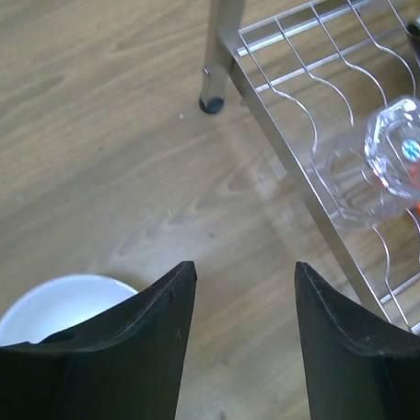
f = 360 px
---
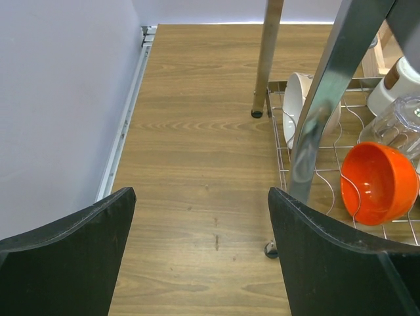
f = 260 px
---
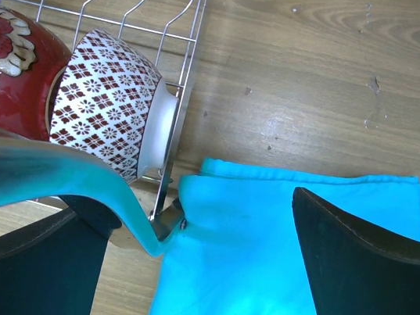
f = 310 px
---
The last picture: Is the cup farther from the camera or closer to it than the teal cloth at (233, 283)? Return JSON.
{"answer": "closer"}

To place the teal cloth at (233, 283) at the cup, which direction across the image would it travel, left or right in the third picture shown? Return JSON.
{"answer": "left"}

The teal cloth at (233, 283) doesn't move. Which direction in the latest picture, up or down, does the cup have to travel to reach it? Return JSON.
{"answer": "down"}

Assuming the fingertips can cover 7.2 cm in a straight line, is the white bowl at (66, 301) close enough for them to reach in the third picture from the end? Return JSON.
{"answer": false}

